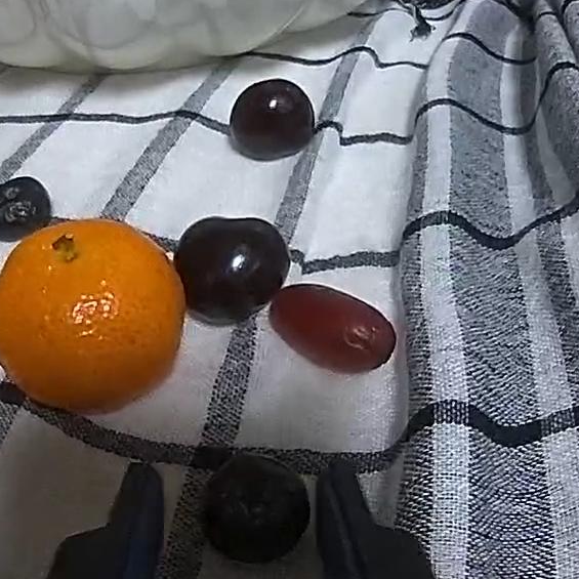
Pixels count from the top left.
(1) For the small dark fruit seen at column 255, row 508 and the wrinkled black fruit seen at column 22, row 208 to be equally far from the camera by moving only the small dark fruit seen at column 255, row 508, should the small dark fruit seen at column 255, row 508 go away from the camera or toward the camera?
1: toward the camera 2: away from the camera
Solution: 2
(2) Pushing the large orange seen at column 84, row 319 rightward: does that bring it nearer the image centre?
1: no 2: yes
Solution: 2
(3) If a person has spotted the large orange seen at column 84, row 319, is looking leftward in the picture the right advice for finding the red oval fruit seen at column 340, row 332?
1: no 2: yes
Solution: 1
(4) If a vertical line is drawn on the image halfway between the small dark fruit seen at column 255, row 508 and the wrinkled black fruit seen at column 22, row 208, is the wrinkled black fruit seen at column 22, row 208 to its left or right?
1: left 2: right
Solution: 1
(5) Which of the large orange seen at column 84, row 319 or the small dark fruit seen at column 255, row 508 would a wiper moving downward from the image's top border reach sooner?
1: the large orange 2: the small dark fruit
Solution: 1
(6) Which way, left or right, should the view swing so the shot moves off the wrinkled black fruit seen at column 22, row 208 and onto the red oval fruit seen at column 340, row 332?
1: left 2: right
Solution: 2
